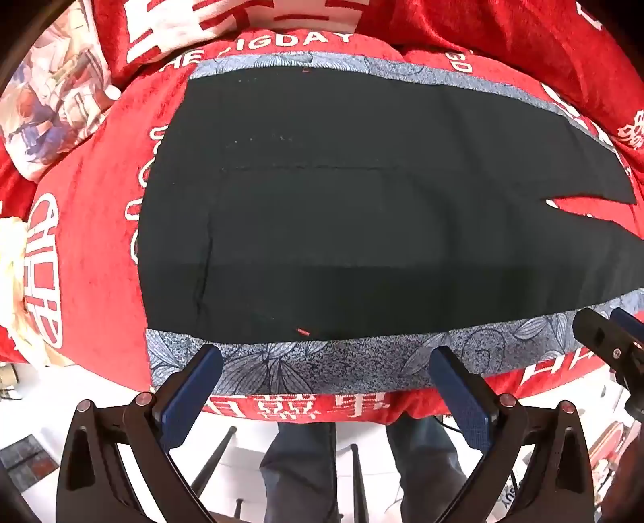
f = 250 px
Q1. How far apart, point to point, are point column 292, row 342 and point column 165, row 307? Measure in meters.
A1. Around 0.096 m, point to point.

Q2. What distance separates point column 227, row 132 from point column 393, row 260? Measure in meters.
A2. About 0.168 m apart.

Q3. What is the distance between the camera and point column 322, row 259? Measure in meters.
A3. That's 0.162 m.

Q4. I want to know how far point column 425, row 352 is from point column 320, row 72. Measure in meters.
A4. It's about 0.264 m.

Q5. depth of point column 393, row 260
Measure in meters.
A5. That's 0.163 m.

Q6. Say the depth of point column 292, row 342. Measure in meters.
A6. The depth is 0.157 m.

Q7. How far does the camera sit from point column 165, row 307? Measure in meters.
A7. It's about 0.153 m away.

